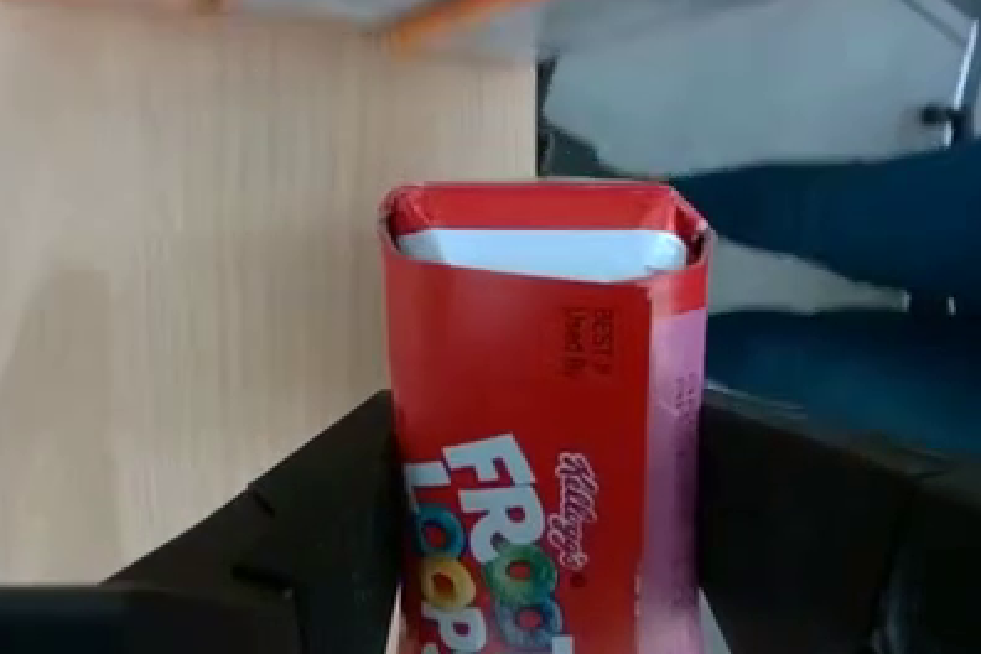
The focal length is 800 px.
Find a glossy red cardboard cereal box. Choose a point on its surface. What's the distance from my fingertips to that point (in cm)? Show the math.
Where the fingertips would meet: at (531, 427), depth ~ 11.0 cm
Glossy red cardboard cereal box: at (543, 429), depth ~ 8.3 cm
Ahead = object depth - fingertip depth = 8.3 - 11.0 = -2.7 cm
Right of the fingertips ~ -0.1 cm
Down from the fingertips ~ -0.4 cm
Straight-line distance = sqrt(ahead**2 + right**2 + down**2) = sqrt((-2.7)**2 + (-0.1)**2 + (-0.4)**2) = 2.7 cm
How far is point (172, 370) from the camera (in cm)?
19.2
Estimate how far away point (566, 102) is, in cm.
135.8
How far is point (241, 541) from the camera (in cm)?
6.6
